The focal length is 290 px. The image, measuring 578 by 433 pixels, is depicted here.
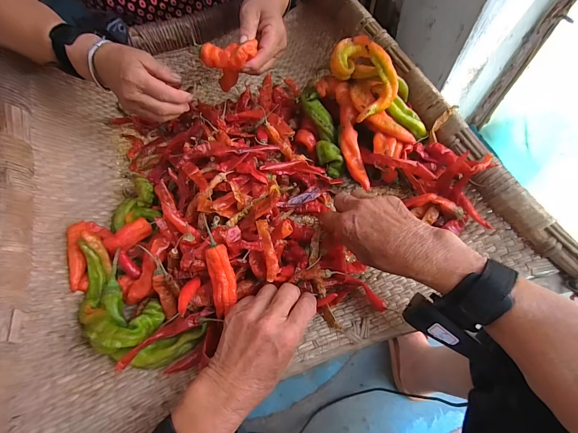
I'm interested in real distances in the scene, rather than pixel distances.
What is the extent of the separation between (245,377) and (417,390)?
1.557 feet

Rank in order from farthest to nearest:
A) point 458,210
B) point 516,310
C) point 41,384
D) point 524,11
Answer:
point 524,11
point 458,210
point 41,384
point 516,310

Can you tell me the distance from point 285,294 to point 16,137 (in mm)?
406

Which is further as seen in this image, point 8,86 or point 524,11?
point 524,11

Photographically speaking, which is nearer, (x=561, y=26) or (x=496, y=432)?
(x=496, y=432)

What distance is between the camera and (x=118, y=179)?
0.465m

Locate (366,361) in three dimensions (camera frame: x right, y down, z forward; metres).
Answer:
(0.180, 0.336, 0.676)

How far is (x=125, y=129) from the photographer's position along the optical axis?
52.1cm

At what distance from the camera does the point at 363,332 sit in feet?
1.070

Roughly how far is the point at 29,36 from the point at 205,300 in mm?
397

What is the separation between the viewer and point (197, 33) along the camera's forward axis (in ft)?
1.664

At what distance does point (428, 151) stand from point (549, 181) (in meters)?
0.691

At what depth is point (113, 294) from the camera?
0.334 metres

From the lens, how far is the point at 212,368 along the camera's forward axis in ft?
0.871

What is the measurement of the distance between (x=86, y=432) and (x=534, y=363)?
396mm

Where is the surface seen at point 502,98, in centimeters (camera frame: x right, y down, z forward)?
(62.1, -34.3, 84.8)

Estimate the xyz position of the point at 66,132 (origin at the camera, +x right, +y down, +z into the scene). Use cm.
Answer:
(-34.4, -13.0, 45.1)

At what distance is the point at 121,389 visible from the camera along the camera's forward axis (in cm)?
30.7

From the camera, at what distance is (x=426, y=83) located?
42.2 cm

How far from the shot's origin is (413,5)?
775mm

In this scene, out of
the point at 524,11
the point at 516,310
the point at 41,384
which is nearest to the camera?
the point at 516,310

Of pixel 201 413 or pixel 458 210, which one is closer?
pixel 201 413

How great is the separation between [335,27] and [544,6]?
0.510 m
